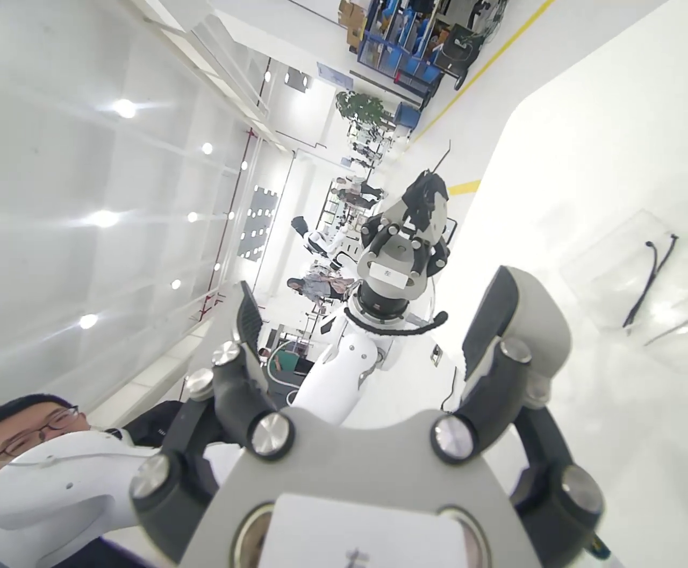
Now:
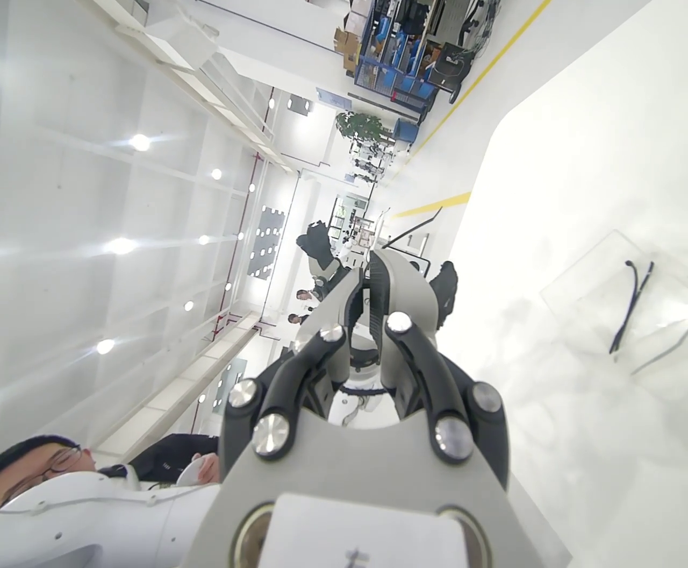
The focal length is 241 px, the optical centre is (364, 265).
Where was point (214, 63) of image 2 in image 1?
[207, 26]
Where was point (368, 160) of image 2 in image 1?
[367, 144]
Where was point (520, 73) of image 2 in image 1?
[528, 63]
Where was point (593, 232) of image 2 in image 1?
[614, 214]
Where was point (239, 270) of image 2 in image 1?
[229, 251]
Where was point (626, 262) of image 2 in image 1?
[647, 243]
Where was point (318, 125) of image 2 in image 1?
[316, 103]
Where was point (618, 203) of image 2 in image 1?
[641, 187]
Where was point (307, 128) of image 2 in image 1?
[304, 106]
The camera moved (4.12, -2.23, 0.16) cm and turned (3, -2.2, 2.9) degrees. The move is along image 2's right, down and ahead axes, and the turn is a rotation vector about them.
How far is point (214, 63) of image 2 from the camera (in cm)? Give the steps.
Match in image 1: (207, 26)
Lens distortion: small
Without the rotation = (207, 26) rotated by (-3, 2.2, -2.9) degrees = (216, 62)
Parallax in x = 216 - 214 = 2 px, too small to triangulate
Depth ≈ 492.6 cm
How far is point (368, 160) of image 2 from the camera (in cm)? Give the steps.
Match in image 1: (367, 144)
Lens distortion: small
Without the rotation = (367, 144) rotated by (-3, 2.2, -2.9) degrees = (370, 159)
Parallax in x = 370 - 368 = 2 px, too small to triangulate
Depth ≈ 645.6 cm
